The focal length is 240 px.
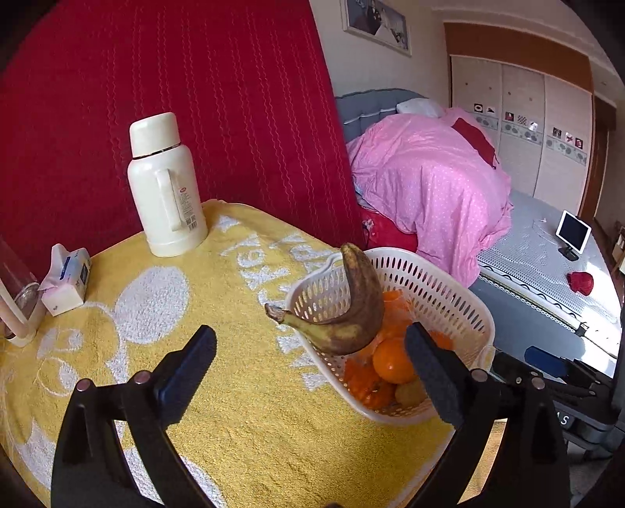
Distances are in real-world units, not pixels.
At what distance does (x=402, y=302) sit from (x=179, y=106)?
0.89m

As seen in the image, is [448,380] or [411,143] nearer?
[448,380]

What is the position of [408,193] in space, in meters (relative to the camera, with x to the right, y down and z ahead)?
(0.455, -0.299, 1.017)

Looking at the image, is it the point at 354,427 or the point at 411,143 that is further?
the point at 411,143

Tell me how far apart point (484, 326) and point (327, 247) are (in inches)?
10.98

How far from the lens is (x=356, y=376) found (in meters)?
0.18

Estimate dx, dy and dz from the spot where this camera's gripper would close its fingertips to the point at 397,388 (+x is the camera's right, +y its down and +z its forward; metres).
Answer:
(0.070, 0.069, 0.032)

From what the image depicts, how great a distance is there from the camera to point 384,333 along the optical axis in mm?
188

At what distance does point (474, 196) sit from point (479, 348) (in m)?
0.91

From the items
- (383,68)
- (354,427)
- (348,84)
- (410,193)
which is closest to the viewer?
(354,427)

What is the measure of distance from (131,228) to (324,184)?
815mm

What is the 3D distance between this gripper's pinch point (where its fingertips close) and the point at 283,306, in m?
0.16

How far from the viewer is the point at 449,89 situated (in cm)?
251.4

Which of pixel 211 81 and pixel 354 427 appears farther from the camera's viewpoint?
pixel 211 81

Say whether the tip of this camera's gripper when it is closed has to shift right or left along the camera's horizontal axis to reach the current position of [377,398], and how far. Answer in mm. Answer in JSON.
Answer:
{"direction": "right", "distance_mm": 53}

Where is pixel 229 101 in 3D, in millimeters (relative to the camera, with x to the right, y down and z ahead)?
(-304, -593, 729)

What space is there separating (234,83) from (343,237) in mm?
871

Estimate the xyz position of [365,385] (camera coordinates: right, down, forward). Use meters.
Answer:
(0.044, 0.101, 0.168)

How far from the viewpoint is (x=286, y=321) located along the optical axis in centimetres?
16.6

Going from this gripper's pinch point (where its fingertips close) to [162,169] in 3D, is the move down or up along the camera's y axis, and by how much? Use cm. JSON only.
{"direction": "up", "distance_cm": 17.1}

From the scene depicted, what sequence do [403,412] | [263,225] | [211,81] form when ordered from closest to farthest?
[403,412], [263,225], [211,81]

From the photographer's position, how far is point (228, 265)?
35.3cm

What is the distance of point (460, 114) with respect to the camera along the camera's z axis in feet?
5.05

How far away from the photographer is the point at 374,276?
0.708 ft

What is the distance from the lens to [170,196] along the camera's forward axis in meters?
0.30

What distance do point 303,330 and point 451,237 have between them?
96.3 centimetres

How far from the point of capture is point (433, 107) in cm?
159.2
